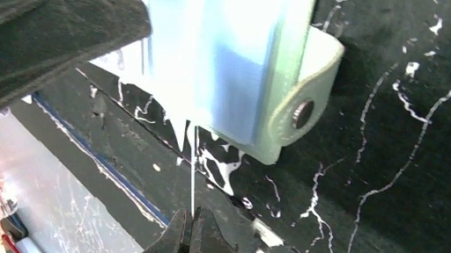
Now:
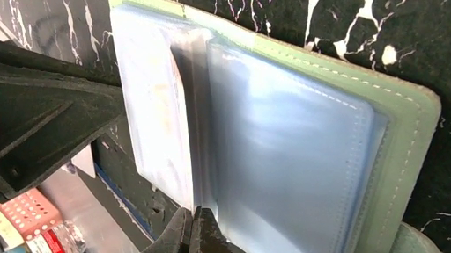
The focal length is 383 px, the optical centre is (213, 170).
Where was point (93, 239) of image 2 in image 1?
[26, 191]
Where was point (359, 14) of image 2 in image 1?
out of view
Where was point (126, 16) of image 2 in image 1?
out of view
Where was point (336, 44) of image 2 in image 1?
out of view
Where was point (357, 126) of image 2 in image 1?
out of view
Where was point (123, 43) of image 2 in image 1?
out of view
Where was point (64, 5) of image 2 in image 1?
out of view
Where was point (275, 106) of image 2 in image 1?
out of view
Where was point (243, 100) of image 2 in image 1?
out of view
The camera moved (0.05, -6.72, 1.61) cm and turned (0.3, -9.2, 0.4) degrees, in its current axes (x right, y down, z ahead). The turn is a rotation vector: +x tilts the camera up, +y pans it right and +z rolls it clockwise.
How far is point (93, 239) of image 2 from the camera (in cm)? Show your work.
Match in image 1: (26, 191)
Lens distortion: small
Corrected for the turn = (26, 191) rotated by (-0.3, 9.2, -0.4) degrees = (97, 193)
Disparity in y = 193 - 239 = -46 px
Pixels from centre = 193 - 170 = 23 px
Depth = (focal length * move down - pixels from centre * move ahead) / disparity = (383 * (-6.72) - 23 * 1.61) / (-46) = (-2573.76 - 37.03) / (-46) = -2610.79 / (-46) = 56.8 cm
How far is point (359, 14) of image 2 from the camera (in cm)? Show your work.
Match in image 1: out of view, so can't triangulate
Depth ≈ 9.5 cm
